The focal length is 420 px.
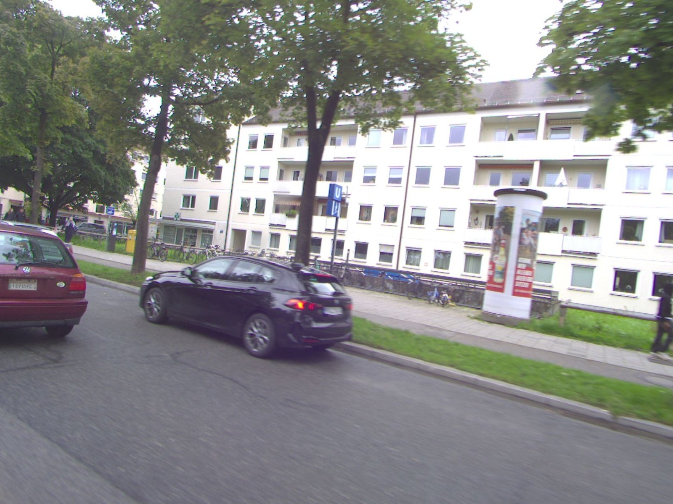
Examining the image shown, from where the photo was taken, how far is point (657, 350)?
9.71 m

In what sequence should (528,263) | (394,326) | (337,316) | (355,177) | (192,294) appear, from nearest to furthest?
(337,316)
(192,294)
(394,326)
(528,263)
(355,177)

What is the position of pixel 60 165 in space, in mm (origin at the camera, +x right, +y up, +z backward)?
(-19533, 5875, -30047)

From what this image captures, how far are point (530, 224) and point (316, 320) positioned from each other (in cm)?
876

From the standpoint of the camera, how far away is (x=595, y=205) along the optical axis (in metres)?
24.8

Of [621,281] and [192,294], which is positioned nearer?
[192,294]

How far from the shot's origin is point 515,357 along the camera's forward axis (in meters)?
7.85

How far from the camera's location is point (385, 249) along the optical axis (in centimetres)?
3198

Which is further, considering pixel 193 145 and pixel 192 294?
pixel 193 145

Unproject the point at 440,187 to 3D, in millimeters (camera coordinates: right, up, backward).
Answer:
(7512, 4534, -30012)

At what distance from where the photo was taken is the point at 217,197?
41792 mm

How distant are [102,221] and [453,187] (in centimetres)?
5599

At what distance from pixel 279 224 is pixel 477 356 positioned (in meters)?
30.8

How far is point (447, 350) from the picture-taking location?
7.93 meters

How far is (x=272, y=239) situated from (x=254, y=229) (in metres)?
2.04

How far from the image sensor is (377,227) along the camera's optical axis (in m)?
32.3

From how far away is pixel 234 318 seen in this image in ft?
20.9

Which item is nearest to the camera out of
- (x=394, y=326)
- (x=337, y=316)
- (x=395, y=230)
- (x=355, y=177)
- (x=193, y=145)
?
(x=337, y=316)

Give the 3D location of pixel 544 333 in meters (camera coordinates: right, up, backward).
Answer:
(5.92, -2.23, -11.59)

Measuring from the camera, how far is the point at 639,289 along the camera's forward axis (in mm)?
23478

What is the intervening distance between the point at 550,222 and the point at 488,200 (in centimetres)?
544

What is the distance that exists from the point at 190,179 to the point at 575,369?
42.7 metres

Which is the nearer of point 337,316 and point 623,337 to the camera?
point 337,316
